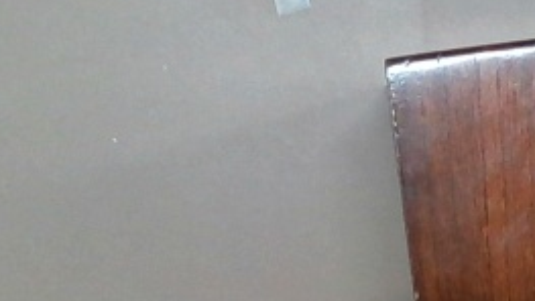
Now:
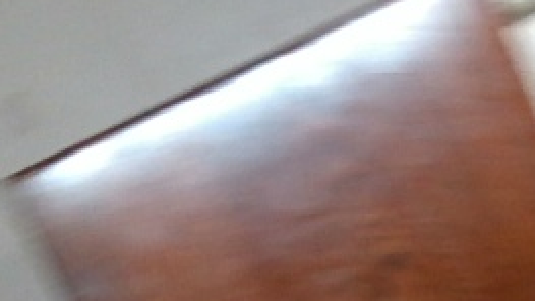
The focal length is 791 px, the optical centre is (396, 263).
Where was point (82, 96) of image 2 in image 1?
out of view
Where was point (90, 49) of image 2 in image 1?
out of view
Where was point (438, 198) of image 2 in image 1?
out of view
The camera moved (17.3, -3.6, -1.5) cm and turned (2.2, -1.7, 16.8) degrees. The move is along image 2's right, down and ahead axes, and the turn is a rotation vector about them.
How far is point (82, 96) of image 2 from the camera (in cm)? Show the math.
Same point in image 1: out of view, so can't triangulate
Estimated depth ~ 58.3 cm
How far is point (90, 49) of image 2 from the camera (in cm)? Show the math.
Same point in image 1: out of view, so can't triangulate
Estimated depth ~ 57.9 cm
